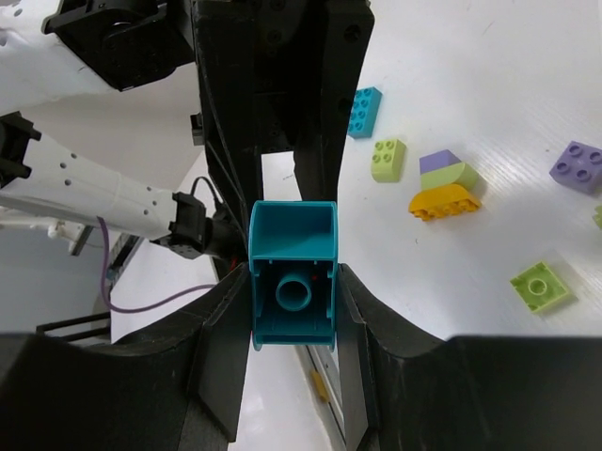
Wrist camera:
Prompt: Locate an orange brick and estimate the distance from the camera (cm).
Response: [444, 201], 36 cm

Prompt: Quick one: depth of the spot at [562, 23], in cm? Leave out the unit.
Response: 35

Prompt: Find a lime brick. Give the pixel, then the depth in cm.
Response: [388, 158], 43 cm

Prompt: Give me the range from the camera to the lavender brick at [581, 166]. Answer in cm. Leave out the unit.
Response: 29

